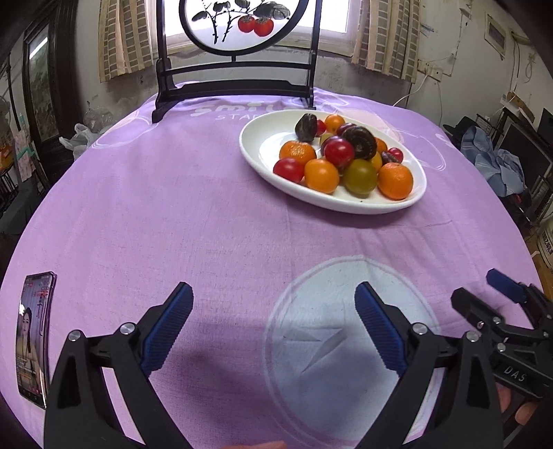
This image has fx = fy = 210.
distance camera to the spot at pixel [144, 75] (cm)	78.8
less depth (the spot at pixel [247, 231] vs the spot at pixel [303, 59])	spot at pixel [247, 231]
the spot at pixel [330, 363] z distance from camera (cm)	12.3
